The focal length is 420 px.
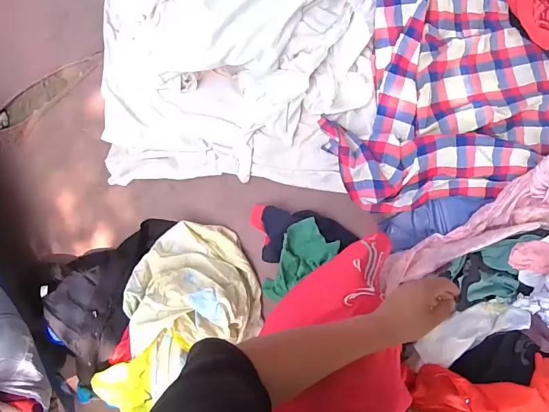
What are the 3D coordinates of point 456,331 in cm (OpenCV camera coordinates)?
(46.4, 32.3, 96.1)

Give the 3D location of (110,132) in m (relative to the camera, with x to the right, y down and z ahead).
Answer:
(-0.545, -0.245, 1.281)

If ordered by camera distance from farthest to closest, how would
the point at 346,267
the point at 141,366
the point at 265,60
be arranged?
the point at 141,366 → the point at 265,60 → the point at 346,267

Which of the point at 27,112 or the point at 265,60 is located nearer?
the point at 265,60

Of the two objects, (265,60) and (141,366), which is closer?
(265,60)

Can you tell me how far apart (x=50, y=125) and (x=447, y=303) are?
1358mm

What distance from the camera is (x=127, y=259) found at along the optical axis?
1.213 meters

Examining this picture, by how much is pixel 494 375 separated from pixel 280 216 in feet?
2.370

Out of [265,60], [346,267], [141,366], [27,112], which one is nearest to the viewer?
[346,267]

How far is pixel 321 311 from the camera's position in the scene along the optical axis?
0.671 metres

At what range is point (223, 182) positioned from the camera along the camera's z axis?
1.210 meters

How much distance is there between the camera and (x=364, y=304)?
2.110ft

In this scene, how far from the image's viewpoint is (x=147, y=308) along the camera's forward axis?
111.9 centimetres

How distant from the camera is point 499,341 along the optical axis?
36.89 inches

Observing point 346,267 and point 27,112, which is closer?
point 346,267

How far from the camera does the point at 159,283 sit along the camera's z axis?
1137 mm

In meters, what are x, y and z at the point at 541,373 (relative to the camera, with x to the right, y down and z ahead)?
(0.698, 0.441, 0.868)

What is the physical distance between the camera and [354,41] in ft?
3.384

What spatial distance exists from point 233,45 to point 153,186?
20.55 inches

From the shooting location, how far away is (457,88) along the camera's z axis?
1001 mm

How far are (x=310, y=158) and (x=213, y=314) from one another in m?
0.502

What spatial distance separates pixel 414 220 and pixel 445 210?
0.297ft

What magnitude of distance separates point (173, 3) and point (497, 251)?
3.545ft
